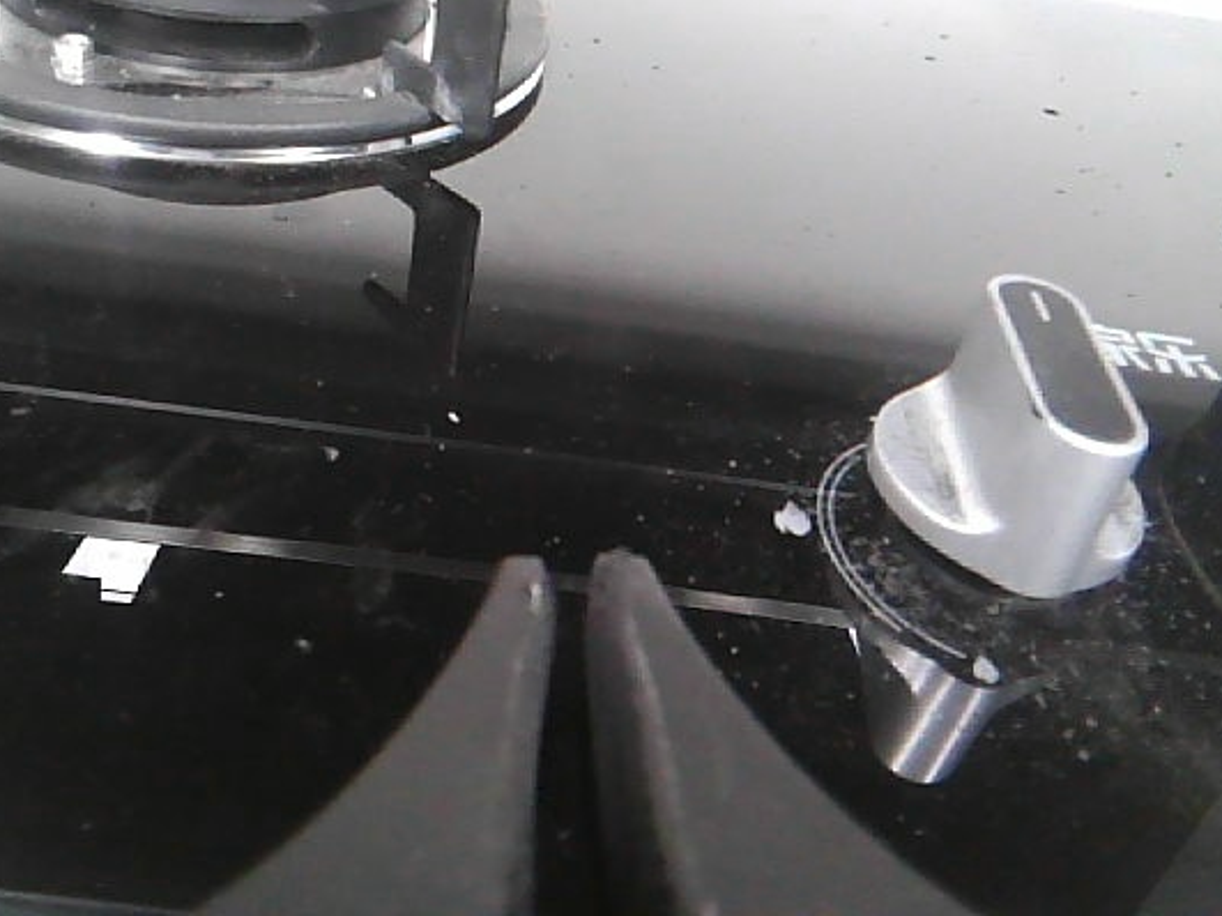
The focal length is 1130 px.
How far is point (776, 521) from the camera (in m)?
0.19
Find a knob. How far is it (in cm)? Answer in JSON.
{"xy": [1002, 461], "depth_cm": 16.5}
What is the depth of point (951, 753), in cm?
15.4
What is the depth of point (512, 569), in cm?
10.6
